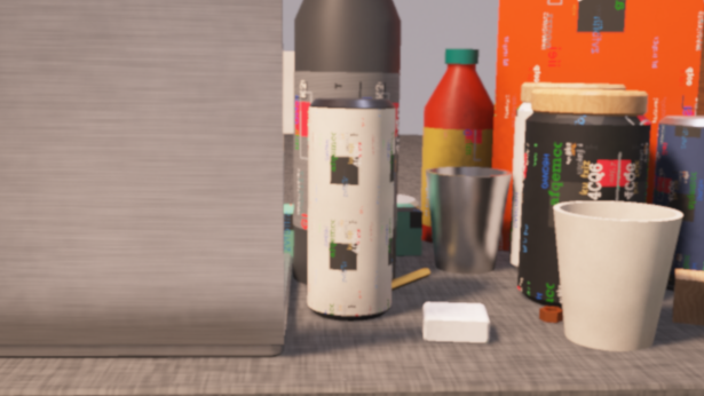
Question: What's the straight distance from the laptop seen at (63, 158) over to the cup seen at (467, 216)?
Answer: 32cm

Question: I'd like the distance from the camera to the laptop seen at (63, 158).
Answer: 40cm

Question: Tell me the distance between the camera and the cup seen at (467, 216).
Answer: 63cm

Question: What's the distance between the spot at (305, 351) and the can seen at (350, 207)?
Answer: 9cm

